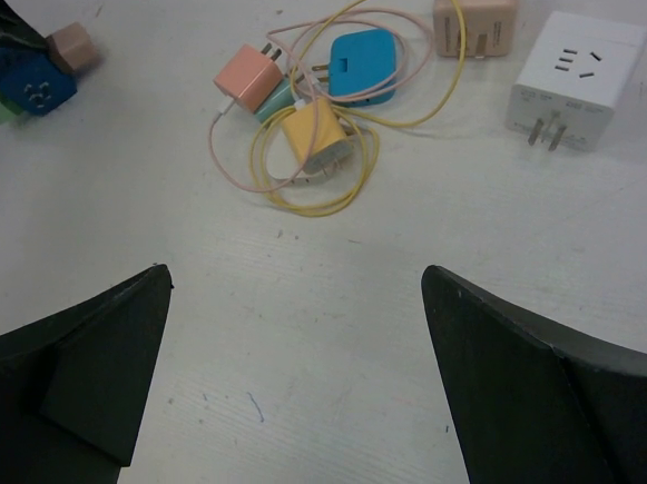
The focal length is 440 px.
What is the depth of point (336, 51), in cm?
37.9
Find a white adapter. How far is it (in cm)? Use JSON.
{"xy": [584, 58], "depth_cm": 26.3}
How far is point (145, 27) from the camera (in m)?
0.499
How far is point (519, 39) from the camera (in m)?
0.344
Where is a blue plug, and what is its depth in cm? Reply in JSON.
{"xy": [29, 80], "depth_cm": 46.2}
